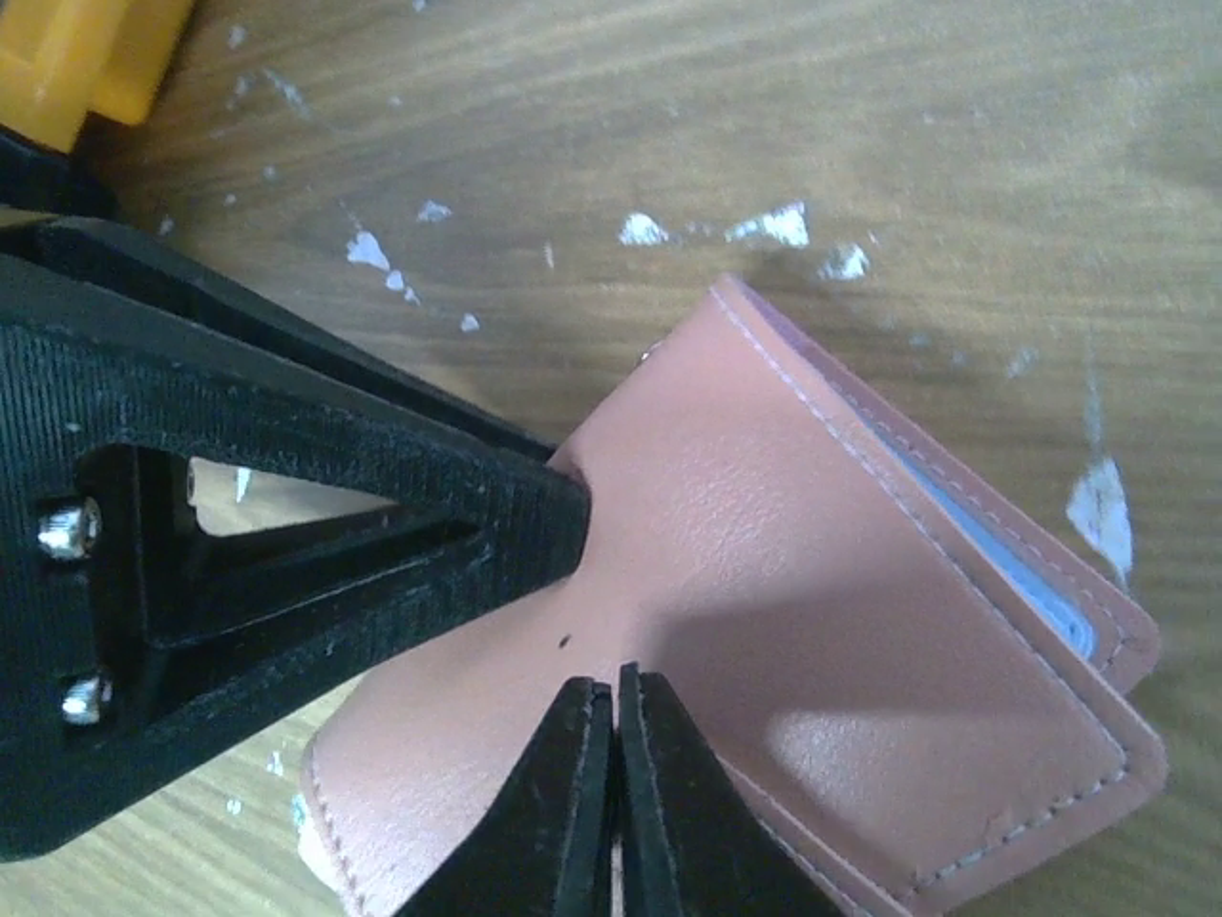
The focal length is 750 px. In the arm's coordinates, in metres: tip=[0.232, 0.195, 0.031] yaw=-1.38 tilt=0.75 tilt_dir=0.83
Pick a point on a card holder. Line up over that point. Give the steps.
Card holder: pixel (902, 669)
Going straight down, the gripper lands at: (617, 718)
Offset right in the image ≈ 0.034 m
Offset up in the image ≈ 0.008 m
Image right, in the arm's axes = (cos(yaw), sin(yaw)) = (cos(-1.38), sin(-1.38)) = (0.190, -0.982)
Image up, in the arm's axes = (-sin(yaw), cos(yaw)) = (0.982, 0.190)
Move = offset right × image right + offset up × image up = 0.034 × (0.190, -0.982) + 0.008 × (0.982, 0.190) = (0.014, -0.032) m
Goal = tip + move = (0.232, 0.195) + (0.014, -0.032) = (0.246, 0.163) m
Length of the move = √(0.014² + (-0.032)²) = 0.035 m
Lined up before the move (within 0.02 m)? 0.035 ≥ 0.02, so no
